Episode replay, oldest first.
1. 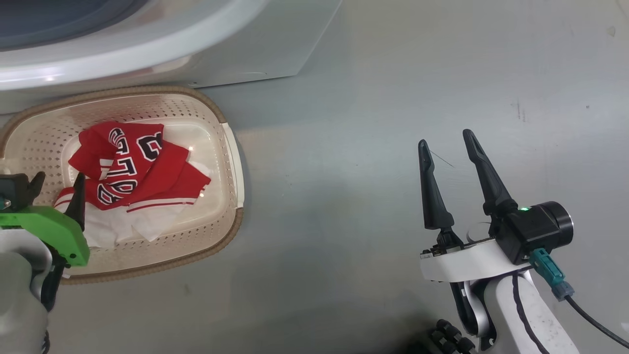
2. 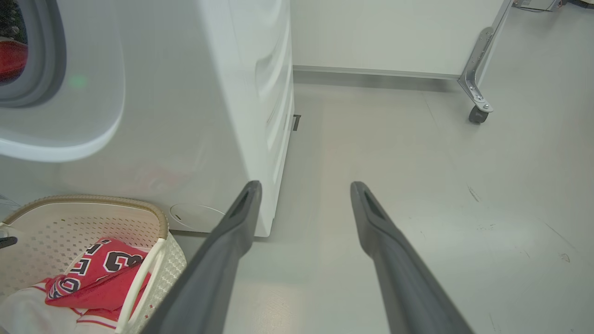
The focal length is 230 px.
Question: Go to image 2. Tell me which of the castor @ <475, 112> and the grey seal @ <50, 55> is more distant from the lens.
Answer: The castor

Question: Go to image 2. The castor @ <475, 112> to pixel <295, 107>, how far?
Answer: Approx. 57.7 centimetres

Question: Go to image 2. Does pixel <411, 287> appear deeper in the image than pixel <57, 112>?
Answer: No

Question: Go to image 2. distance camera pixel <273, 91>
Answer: Approx. 41.1 centimetres

